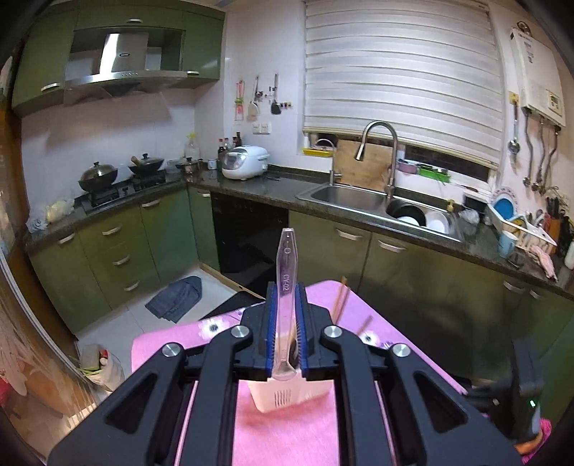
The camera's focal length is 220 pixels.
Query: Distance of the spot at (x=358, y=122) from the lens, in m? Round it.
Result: Approx. 1.27 metres
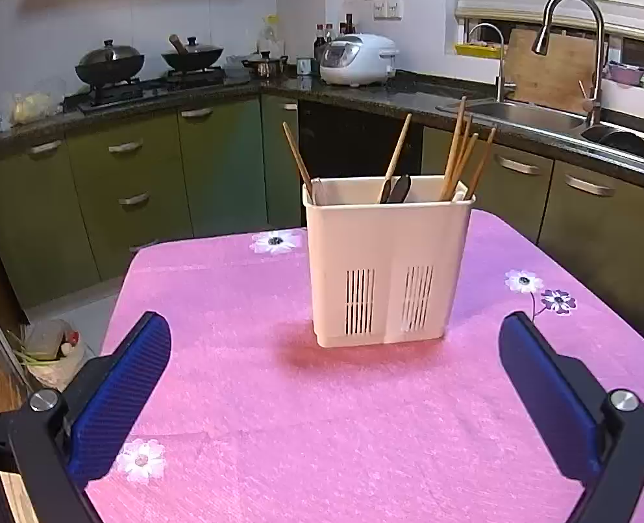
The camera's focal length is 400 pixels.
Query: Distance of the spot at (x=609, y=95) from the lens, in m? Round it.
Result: Approx. 1.03 metres
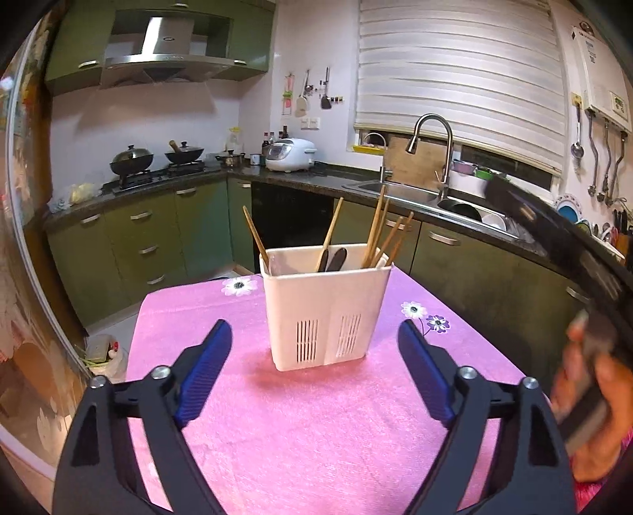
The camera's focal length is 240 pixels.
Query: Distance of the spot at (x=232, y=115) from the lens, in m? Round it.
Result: Approx. 1.90 metres
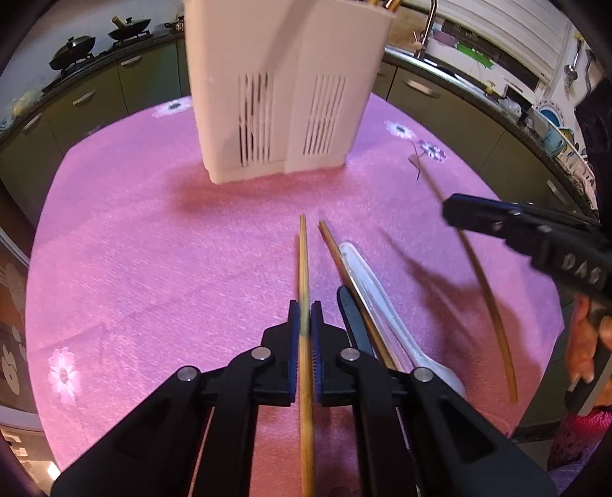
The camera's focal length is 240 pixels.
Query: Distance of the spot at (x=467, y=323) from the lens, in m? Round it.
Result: Approx. 0.15 metres
